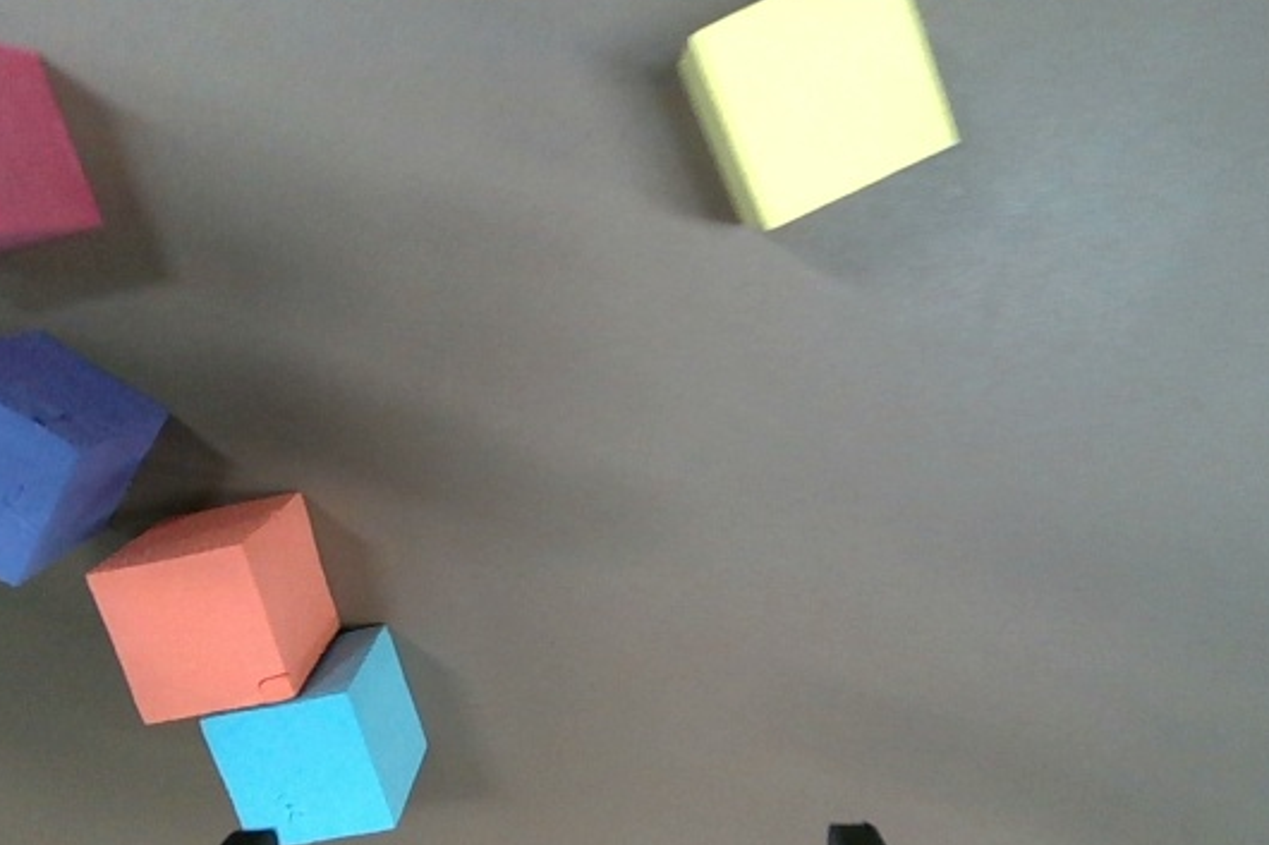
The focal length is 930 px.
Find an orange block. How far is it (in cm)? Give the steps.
Position in the image: (216, 606)
Edges: (112, 643), (326, 582)
Size in pixels = sqrt((326 - 112)**2 + (643 - 582)**2) = 223 px
Physical size ~ 8.0 cm
Distance = focal length * physical size / size in pixels = 930 * 8.0 / 223 = 33.4 cm
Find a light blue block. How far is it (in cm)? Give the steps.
Position in the image: (322, 764)
Edges: (229, 789), (414, 711)
Size in pixels = sqrt((414 - 229)**2 + (789 - 711)**2) = 201 px
Physical size ~ 7.7 cm
Distance = focal length * physical size / size in pixels = 930 * 7.7 / 201 = 35.6 cm
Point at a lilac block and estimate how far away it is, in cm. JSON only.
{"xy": [15, 446], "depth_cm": 30.8}
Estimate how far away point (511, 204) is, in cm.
33.7
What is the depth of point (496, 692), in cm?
40.0
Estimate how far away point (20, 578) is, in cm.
32.5
